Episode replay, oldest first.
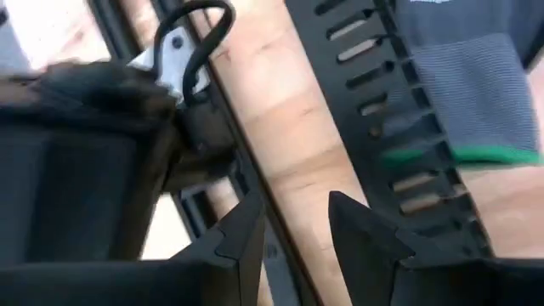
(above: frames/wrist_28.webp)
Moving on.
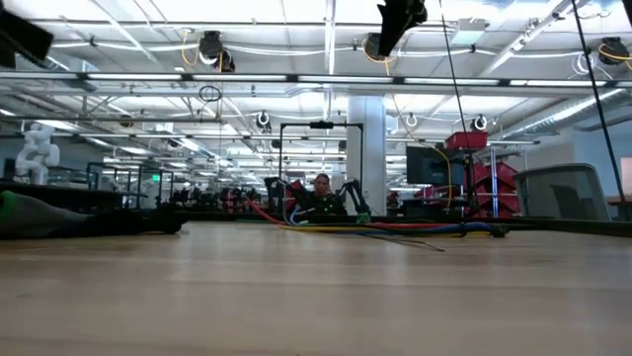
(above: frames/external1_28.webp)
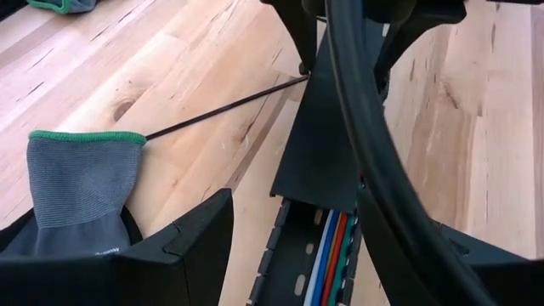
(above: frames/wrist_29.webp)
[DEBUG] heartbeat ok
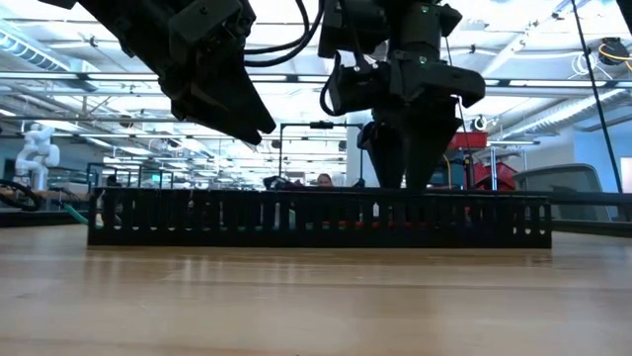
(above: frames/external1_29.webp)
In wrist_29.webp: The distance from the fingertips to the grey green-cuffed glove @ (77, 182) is 18 centimeters.
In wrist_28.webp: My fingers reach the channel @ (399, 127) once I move 6 centimeters right, 2 centimeters up and 6 centimeters forward.
